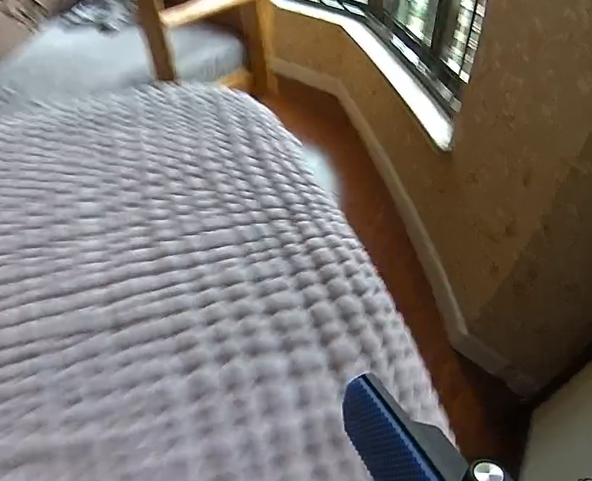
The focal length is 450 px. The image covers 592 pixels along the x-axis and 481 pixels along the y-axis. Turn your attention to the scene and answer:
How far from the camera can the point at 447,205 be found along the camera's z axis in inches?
45.70

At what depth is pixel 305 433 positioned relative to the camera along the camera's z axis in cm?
14.2

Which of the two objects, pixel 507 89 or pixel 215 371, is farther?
pixel 507 89

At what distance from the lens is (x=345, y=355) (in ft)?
0.544

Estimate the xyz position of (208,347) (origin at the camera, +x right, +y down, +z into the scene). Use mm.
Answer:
(-32, 40, 163)

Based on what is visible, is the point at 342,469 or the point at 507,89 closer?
the point at 342,469

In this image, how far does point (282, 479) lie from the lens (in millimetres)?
130

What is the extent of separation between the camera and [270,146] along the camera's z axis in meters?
0.249

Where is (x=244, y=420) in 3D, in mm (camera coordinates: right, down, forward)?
(-15, 61, 144)

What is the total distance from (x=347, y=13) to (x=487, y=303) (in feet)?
4.140

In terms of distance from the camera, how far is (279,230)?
206mm

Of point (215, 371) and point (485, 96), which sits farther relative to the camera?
point (485, 96)

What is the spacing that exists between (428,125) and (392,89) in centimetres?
23.2

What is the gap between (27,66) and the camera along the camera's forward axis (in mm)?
1104

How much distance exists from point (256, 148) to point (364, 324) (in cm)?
12.0

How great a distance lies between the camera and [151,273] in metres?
0.182

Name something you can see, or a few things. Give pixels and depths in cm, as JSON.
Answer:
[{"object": "low wall ledge", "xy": [396, 100], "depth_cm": 134.1}, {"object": "blanket", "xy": [158, 280], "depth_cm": 18.0}]

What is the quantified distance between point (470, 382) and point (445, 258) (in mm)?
332
